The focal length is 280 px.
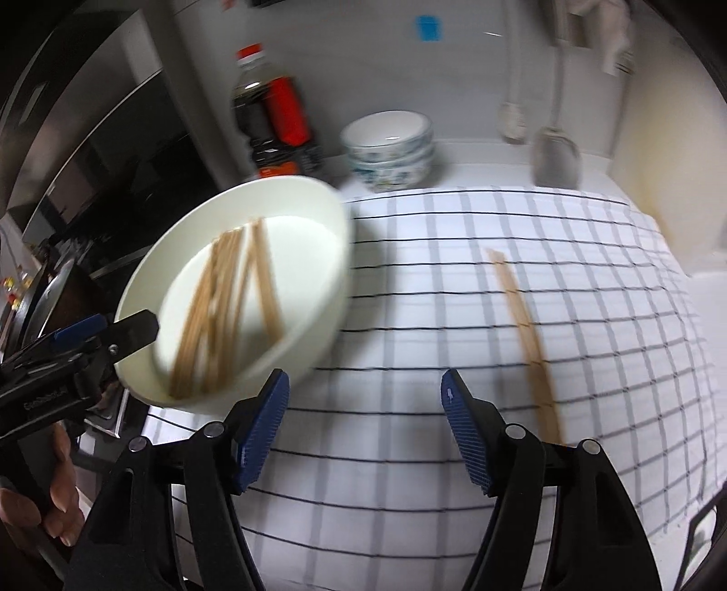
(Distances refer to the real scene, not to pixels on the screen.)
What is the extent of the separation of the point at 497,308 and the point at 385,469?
17.4cm

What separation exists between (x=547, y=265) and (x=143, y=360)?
1.522 feet

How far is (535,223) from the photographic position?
293 millimetres

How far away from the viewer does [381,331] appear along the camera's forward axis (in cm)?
25.4

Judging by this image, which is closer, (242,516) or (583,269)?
(242,516)

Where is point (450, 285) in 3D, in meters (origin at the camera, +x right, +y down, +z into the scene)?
(0.085, -0.025, 0.269)

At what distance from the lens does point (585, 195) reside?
28.2 centimetres

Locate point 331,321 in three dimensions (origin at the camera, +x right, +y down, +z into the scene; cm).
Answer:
(-2.6, 0.8, 21.4)

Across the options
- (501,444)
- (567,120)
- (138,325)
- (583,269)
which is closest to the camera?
(501,444)

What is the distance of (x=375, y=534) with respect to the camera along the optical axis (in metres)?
0.156

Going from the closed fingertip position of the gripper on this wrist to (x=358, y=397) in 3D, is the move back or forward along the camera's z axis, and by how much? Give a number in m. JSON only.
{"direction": "forward", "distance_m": 0.093}

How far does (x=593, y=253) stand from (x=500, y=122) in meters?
0.250

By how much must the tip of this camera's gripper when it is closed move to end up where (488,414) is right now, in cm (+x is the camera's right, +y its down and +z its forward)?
(3.9, -0.2, -4.8)

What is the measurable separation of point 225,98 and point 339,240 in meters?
0.322

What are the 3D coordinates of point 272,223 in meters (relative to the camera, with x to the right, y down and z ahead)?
(-0.121, -0.113, 0.340)

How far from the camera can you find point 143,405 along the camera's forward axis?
0.769ft

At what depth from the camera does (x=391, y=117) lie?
0.326 m

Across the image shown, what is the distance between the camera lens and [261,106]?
25.8 cm

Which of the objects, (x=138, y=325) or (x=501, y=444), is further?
(x=138, y=325)

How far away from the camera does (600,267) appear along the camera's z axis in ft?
0.805

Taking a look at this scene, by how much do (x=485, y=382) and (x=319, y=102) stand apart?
1.400 ft

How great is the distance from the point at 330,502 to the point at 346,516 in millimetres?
17

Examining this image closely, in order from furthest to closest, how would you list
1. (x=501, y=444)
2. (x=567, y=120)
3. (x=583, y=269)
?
(x=567, y=120) > (x=583, y=269) > (x=501, y=444)

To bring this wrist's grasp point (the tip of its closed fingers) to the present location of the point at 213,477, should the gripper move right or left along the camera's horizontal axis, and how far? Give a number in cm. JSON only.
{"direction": "left", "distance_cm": 3.9}

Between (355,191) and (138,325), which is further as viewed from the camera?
(355,191)

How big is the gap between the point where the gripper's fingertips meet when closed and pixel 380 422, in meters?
0.094

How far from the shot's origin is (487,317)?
0.795ft
